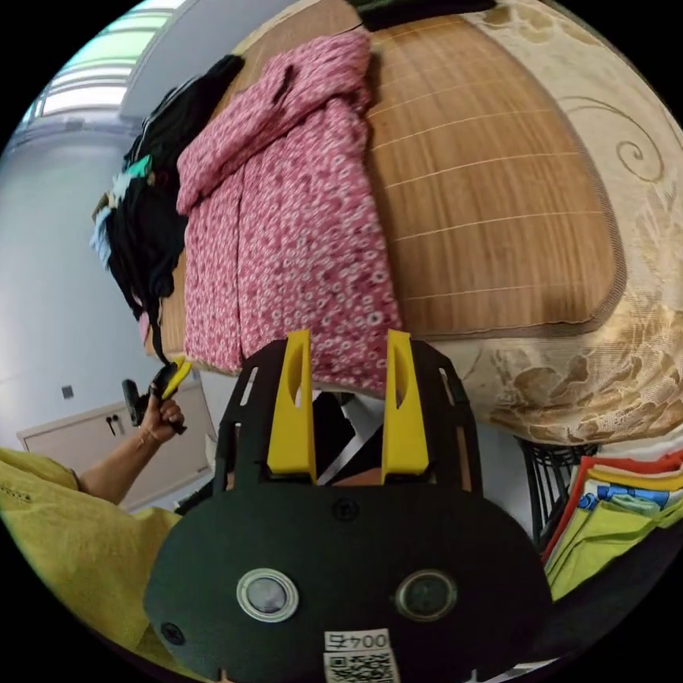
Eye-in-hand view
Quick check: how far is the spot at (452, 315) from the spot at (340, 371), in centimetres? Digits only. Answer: 13.0
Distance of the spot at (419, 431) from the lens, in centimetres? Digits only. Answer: 6.8
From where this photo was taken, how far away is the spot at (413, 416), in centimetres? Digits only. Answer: 7.3
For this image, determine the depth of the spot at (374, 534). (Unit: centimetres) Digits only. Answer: 3.9
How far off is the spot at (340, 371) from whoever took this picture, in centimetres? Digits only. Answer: 24.1
